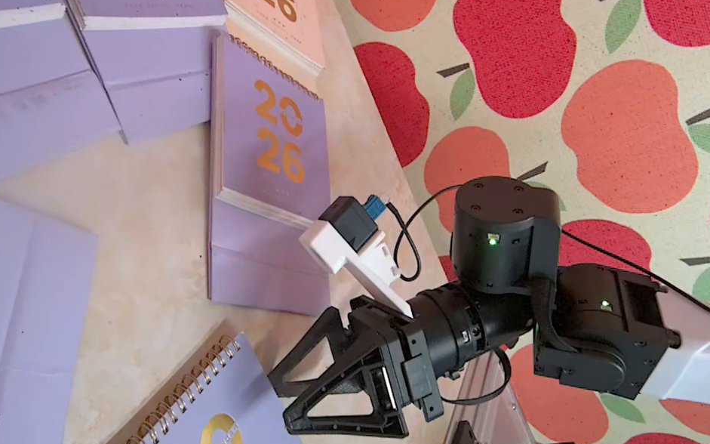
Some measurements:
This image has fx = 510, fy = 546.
Under 170 centimeters from the camera, the point at column 683, row 235? Yes or no?
Yes
i need the depth for the point at column 413, row 174
Report lengths in centimetres. Reply in plain English.
The scene depth at the point at column 413, row 174 is 80.8 centimeters.
depth from camera for the point at column 544, row 322
Report lengths in centimetres. Reply in plain English.
Seen from the camera, the point at column 544, row 322 lies at a depth of 33.7 centimeters.
Along the viewing direction, how far away is the point at column 174, row 27? Report lengths in centimetres. Reply in plain English.
The point at column 174, row 27 lies at roughly 39.6 centimeters from the camera.
